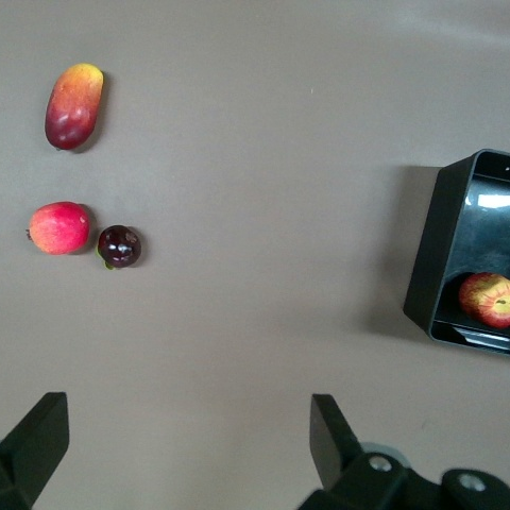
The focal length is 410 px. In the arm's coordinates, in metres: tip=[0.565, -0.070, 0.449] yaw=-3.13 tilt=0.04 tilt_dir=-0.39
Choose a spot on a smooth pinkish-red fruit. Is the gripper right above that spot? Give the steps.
Smooth pinkish-red fruit: pixel (58, 225)
Going straight down, the gripper lands at: (220, 279)
Offset right in the image ≈ -0.212 m
Offset up in the image ≈ 0.084 m
Image right, in the arm's axes = (cos(yaw), sin(yaw)) = (cos(-3.13), sin(-3.13)) = (-1.000, -0.012)
Image up, in the arm's axes = (-sin(yaw), cos(yaw)) = (0.012, -1.000)
Move = offset right * image right + offset up * image up = -0.212 * (-1.000, -0.012) + 0.084 * (0.012, -1.000) = (0.213, -0.081) m
Goal = tip + move = (0.565, -0.070) + (0.213, -0.081) = (0.778, -0.151) m
Length of the move = sqrt(0.213^2 + (-0.081)^2) = 0.228 m
Lined up (within 0.02 m)? 0.228 >= 0.02, so no
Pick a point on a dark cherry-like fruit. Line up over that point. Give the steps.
Dark cherry-like fruit: pixel (118, 249)
Going straight down, the gripper lands at: (220, 279)
Offset right in the image ≈ -0.137 m
Offset up in the image ≈ 0.051 m
Image right, in the arm's axes = (cos(yaw), sin(yaw)) = (cos(-3.13), sin(-3.13)) = (-1.000, -0.012)
Image up, in the arm's axes = (-sin(yaw), cos(yaw)) = (0.012, -1.000)
Move = offset right * image right + offset up * image up = -0.137 * (-1.000, -0.012) + 0.051 * (0.012, -1.000) = (0.138, -0.049) m
Goal = tip + move = (0.565, -0.070) + (0.138, -0.049) = (0.703, -0.119) m
Length of the move = sqrt(0.138^2 + (-0.049)^2) = 0.146 m
Already lined up (within 0.02 m)? 0.146 >= 0.02, so no
